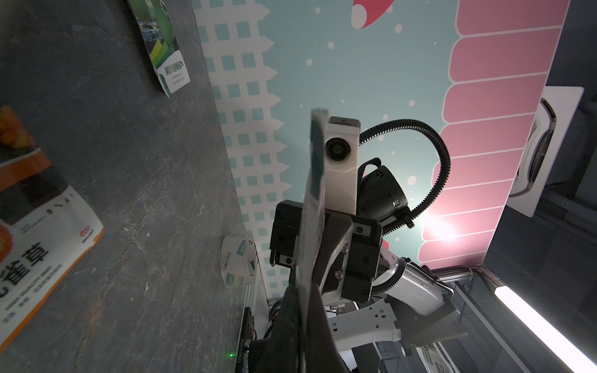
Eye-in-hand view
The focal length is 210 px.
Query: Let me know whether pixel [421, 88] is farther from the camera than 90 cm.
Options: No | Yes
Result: No
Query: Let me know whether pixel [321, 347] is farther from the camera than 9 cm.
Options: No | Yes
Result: No
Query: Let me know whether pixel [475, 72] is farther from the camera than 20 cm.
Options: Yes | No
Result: Yes
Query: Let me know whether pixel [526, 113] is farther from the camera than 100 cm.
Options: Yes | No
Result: No
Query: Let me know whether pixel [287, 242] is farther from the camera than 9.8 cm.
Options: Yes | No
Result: Yes
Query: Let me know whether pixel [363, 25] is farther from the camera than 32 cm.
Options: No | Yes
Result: Yes
